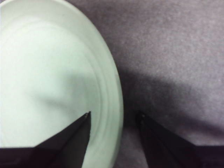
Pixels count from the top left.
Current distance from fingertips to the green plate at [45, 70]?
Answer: The gap is 0.080 metres.
